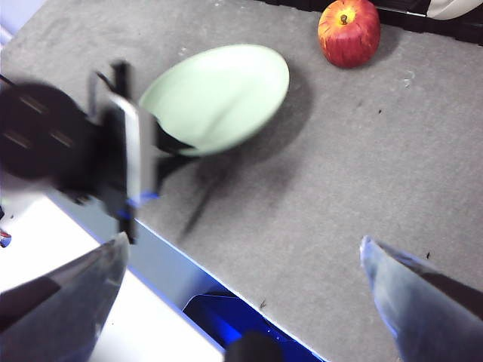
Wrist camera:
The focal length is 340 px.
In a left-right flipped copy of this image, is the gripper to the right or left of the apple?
right
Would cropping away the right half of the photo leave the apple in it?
no
